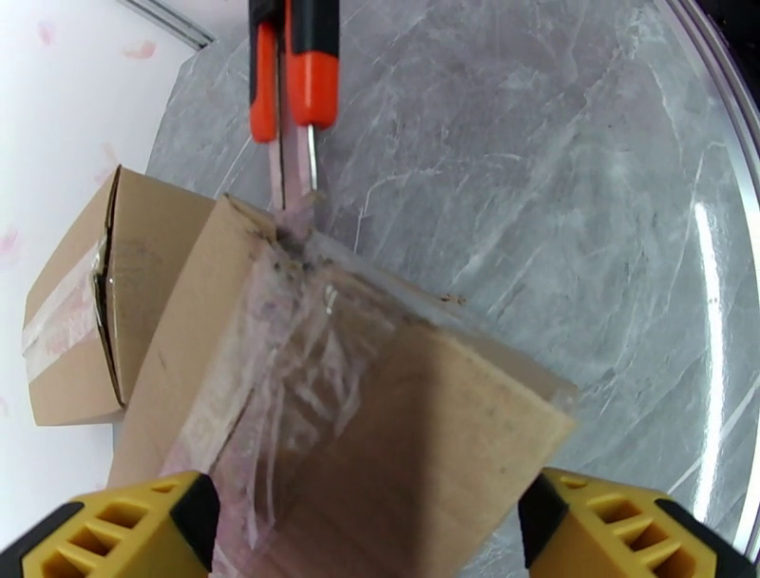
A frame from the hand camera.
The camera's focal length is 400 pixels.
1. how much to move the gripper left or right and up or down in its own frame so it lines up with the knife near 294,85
It's 2.2 cm to the left and 9.1 cm up.
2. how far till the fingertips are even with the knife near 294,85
Something like 4.7 cm.
